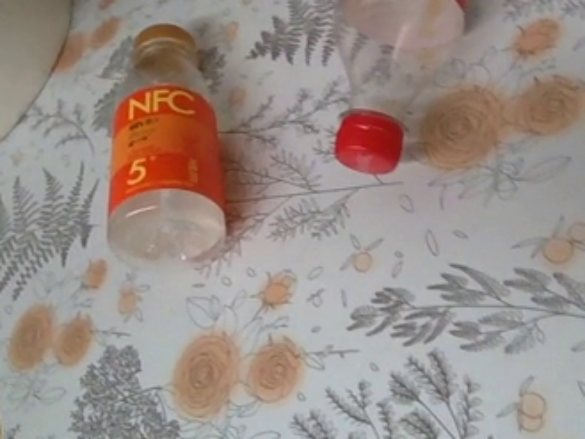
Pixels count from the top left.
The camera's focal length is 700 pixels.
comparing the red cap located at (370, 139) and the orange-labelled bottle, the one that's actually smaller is the red cap.
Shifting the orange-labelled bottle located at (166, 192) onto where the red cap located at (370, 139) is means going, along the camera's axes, 3.9 inches right, 1.0 inches up and 1.6 inches back.
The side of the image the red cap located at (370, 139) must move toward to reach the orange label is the left.
